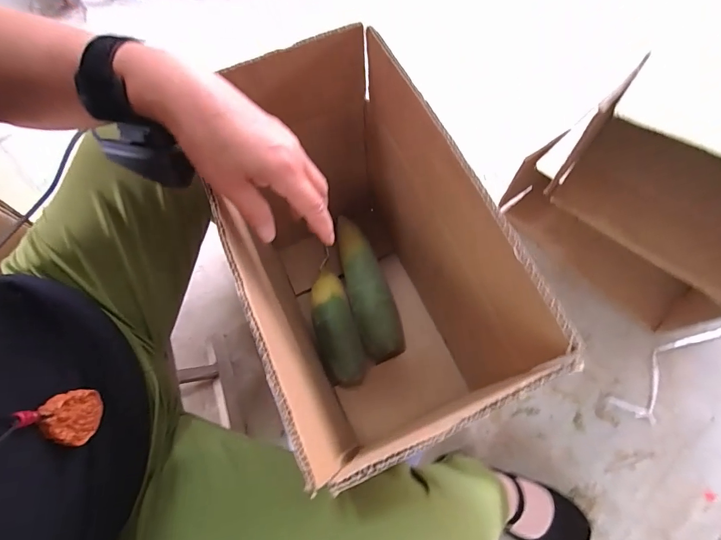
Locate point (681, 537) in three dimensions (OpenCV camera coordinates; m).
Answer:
(0.495, 0.412, 0.609)

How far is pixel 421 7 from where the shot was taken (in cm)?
133.6

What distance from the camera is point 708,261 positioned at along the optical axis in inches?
23.41

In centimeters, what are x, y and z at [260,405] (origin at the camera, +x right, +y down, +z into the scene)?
(-17.8, 24.2, 70.6)

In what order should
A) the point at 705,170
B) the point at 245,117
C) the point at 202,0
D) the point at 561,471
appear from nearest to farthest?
the point at 245,117, the point at 705,170, the point at 561,471, the point at 202,0

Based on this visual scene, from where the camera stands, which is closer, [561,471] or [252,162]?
[252,162]

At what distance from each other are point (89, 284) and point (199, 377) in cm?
31.0

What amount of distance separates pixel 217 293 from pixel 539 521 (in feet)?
2.220

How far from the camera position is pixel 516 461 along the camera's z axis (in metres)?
0.647

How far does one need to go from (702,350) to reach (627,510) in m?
0.309

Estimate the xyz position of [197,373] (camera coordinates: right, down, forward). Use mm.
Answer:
(-278, 176, 672)

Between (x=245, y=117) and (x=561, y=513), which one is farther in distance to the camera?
(x=561, y=513)

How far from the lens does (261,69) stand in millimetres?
367

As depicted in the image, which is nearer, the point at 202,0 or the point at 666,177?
the point at 666,177

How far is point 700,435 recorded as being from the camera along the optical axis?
65.1 centimetres

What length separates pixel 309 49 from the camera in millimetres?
367

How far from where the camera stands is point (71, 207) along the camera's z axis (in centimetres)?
40.4

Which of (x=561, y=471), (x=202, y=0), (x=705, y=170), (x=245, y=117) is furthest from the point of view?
(x=202, y=0)

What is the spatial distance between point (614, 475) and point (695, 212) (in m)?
0.431

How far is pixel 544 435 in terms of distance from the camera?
66.3 centimetres

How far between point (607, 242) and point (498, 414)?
0.367 meters

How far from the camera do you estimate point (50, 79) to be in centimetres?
26.7

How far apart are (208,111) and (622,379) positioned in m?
0.763
